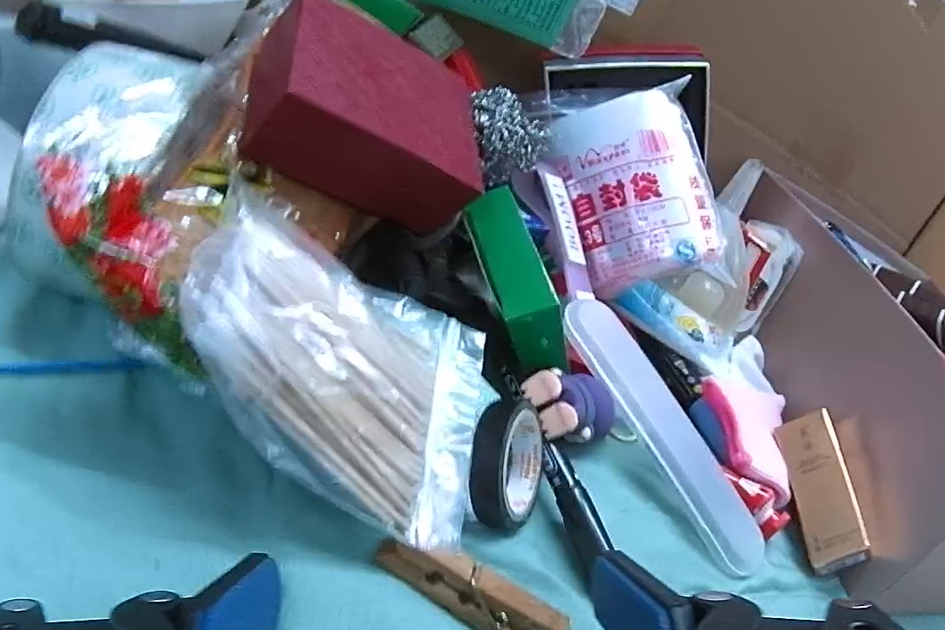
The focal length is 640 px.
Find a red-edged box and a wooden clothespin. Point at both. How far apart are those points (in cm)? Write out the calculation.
Red-edged box: at (351, 111), depth ≈ 18.5 cm
Wooden clothespin: at (512, 617), depth ≈ 17.8 cm
Gap in the image plane ≈ 16.1 cm
Depth gap = 18.5 − 17.8 = 0.7 cm
Straight-line distance = √(gap in the image plane² + depth gap²) = √(16.1² + 0.7²) = 16.1 cm
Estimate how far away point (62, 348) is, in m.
0.185
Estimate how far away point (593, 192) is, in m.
0.308
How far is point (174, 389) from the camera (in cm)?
19.5
